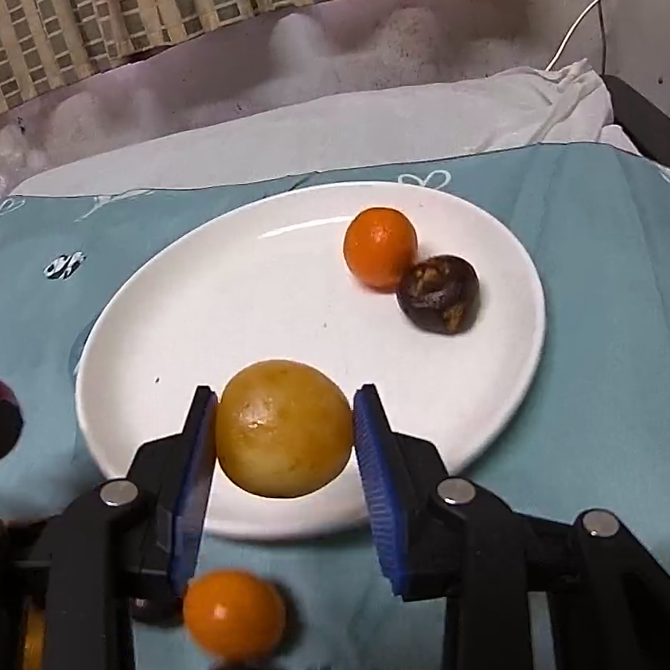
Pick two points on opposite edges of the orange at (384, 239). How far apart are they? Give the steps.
True span ≈ 4.5 cm
Opposite edges: (357, 277), (403, 215)
Apparent span = √((403 - 357)² + (277 - 215)²) = 77 px
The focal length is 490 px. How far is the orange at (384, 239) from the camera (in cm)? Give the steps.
Distance from the camera = focal length × true span / apparent span = 490 × 4.5 / 77 = 28.6 cm
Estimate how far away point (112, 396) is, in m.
0.258
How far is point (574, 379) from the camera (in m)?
0.190
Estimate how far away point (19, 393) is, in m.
0.307
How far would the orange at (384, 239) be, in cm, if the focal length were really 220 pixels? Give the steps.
Distance from the camera = focal length × true span / apparent span = 220 × 4.5 / 77 = 12.9 cm
